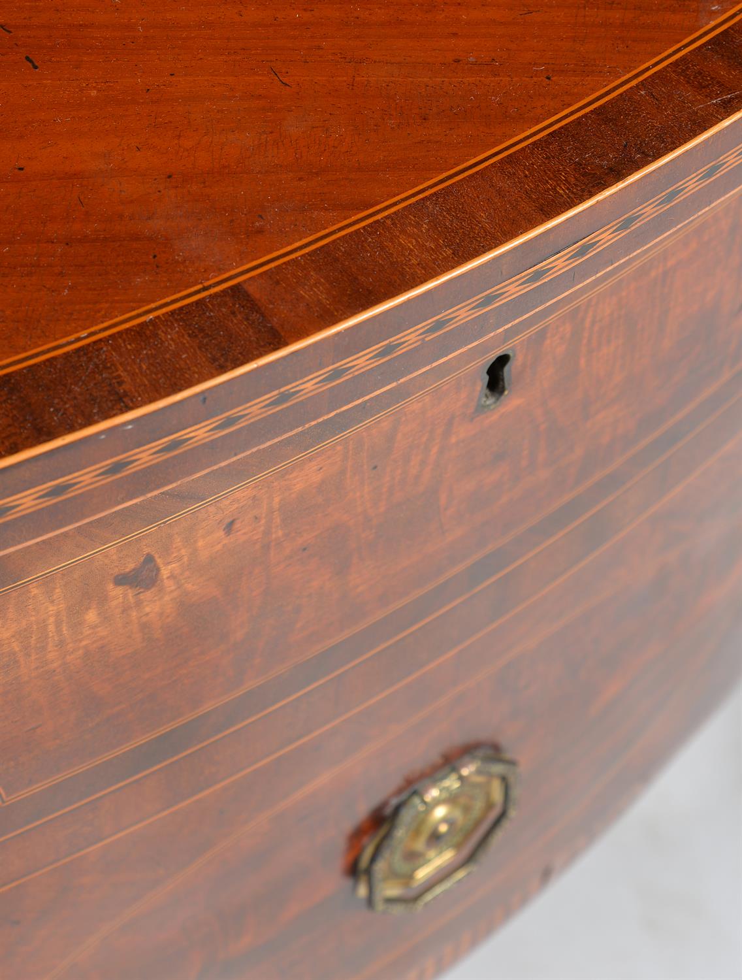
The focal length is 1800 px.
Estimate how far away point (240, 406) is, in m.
0.433
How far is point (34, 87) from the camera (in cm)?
46.2
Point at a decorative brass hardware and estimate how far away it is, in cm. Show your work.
Position in the image: (438, 831)
Edges: (368, 899), (511, 760)
Span in pixels = √((511 - 368)² + (899 - 760)²) = 199 px
Real span ≈ 6.8 cm
Distance = focal length × real span / span in pixels = 1800 × 6.8 / 199 = 61.5 cm
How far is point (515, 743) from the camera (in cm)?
62.4
